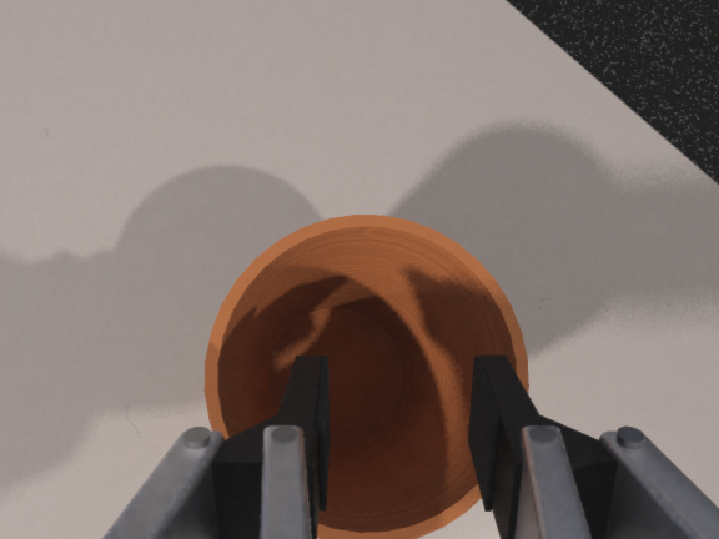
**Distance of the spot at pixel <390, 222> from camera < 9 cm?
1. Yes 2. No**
2. No

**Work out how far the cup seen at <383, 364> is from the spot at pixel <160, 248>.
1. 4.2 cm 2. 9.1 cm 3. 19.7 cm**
2. 9.1 cm

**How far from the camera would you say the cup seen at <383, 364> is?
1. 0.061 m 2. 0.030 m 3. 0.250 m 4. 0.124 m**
3. 0.250 m

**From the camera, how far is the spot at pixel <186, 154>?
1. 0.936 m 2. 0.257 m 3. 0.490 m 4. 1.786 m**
2. 0.257 m

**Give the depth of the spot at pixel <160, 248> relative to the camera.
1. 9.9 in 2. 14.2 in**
1. 9.9 in

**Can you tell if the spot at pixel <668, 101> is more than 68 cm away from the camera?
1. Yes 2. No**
1. Yes

